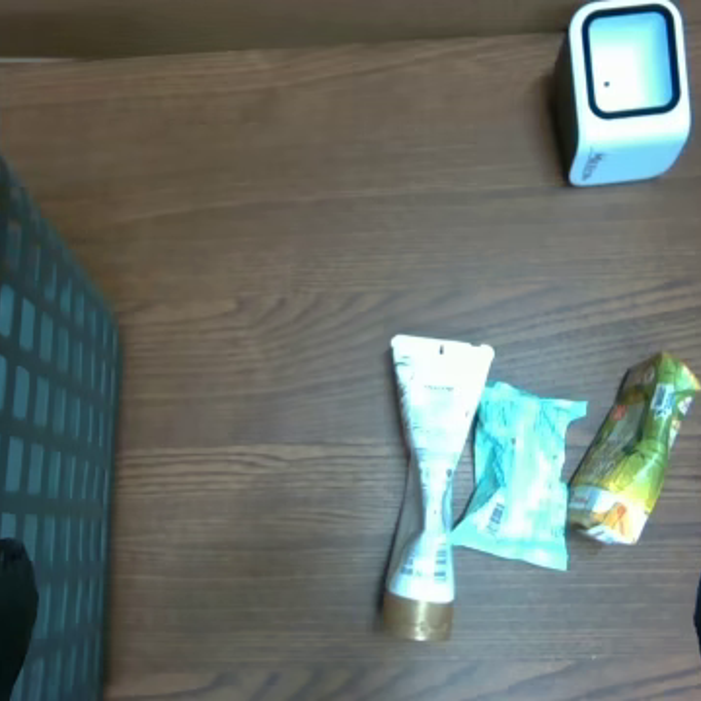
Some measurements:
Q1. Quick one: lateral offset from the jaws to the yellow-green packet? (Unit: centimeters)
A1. 17.6 cm to the right.

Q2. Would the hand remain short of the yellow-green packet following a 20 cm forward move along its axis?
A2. Yes.

